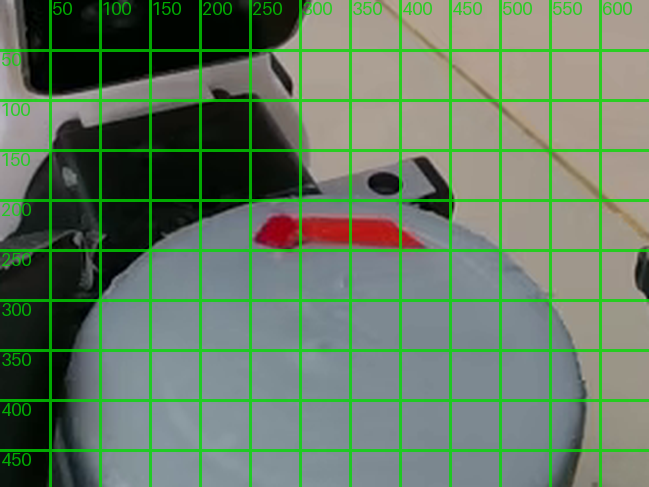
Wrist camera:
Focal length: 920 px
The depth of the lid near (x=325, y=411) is eight centimetres.
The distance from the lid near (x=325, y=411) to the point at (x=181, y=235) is three centimetres.
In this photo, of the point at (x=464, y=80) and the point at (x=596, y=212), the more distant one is the point at (x=464, y=80).
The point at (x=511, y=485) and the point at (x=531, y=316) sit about two centimetres from each other.
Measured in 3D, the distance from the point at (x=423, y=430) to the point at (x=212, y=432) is two centimetres.
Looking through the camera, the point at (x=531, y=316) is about nine centimetres away.
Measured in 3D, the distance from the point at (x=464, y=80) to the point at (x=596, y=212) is twelve centimetres.
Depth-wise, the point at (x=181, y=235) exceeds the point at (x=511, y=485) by two centimetres.
